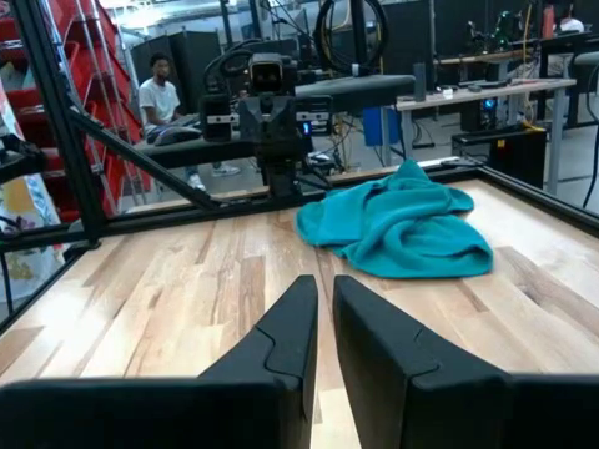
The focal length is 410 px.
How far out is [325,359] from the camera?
365mm

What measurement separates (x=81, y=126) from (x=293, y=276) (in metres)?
0.51

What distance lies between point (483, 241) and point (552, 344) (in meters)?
0.18

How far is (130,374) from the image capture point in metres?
0.38

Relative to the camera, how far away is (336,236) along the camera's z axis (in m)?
0.57

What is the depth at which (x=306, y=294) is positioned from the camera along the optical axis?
0.09 meters

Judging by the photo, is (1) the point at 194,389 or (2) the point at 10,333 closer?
(1) the point at 194,389

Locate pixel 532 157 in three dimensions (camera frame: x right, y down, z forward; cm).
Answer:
(168.3, -48.3, 293.6)

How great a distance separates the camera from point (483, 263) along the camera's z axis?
18.47 inches

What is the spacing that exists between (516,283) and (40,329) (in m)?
0.55

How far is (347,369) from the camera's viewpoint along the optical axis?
3.51 inches

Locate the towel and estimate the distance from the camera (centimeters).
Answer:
(399, 225), 51.9 centimeters

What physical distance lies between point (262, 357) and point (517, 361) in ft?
1.09

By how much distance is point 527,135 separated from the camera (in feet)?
9.46

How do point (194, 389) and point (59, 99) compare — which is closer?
point (194, 389)

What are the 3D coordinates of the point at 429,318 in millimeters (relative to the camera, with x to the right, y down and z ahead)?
(127, 92, 395)

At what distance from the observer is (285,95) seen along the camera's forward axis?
604 millimetres

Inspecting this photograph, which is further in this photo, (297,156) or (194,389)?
(297,156)
